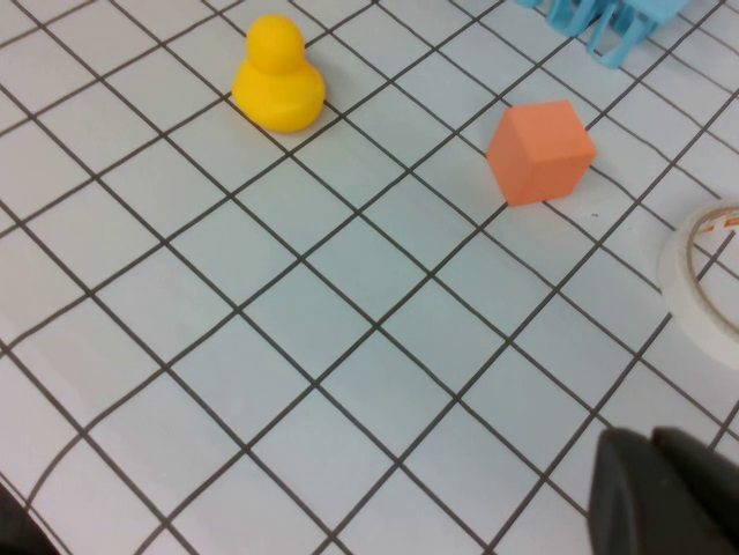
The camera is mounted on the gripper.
> Range to the spot at <586, 46> (millimeters)? Just the number.
450
> At which pixel can you see the orange cube, and how far away, in millimeters?
<540, 149>, 347 mm
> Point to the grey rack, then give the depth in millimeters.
grey rack not found
